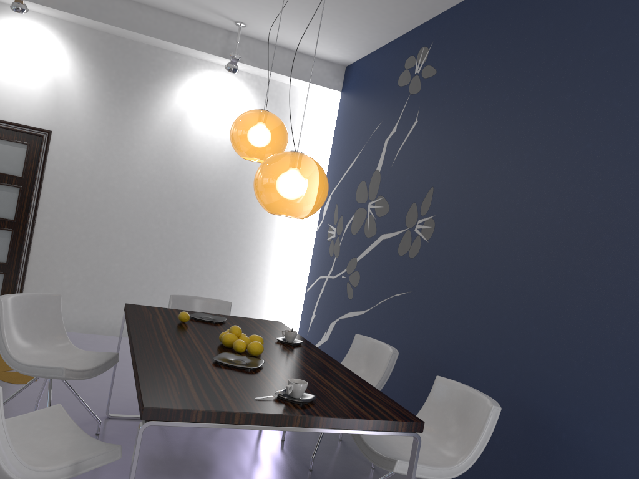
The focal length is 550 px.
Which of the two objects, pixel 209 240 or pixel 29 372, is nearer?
pixel 29 372

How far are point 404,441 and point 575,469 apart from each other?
0.84 meters

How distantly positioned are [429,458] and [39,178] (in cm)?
483

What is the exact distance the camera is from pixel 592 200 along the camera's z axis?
113 inches

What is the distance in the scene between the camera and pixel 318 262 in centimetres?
628

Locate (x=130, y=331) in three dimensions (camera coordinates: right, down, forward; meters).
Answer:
(-1.01, 0.49, 2.96)

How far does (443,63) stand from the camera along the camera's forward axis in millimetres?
4477

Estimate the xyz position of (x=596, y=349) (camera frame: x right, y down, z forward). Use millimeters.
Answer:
(1353, 538, 2705)

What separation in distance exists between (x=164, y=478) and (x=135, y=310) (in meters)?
1.06

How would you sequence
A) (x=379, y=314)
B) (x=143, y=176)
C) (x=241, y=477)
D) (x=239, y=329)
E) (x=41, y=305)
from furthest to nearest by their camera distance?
1. (x=143, y=176)
2. (x=379, y=314)
3. (x=41, y=305)
4. (x=241, y=477)
5. (x=239, y=329)

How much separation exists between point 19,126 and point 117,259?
1649 millimetres

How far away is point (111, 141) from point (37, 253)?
4.57ft

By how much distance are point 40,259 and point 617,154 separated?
5356mm

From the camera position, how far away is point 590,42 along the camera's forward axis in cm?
307

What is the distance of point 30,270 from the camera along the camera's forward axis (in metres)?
5.74

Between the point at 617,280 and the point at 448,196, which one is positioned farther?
the point at 448,196

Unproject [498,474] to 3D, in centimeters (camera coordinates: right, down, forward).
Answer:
(102, 135, 317)

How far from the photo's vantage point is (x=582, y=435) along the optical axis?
2697mm

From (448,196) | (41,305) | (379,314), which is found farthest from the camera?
(379,314)

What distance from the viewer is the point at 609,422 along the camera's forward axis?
257 centimetres

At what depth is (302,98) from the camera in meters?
6.67

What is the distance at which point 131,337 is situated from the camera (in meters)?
2.84

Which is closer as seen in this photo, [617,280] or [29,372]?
[617,280]
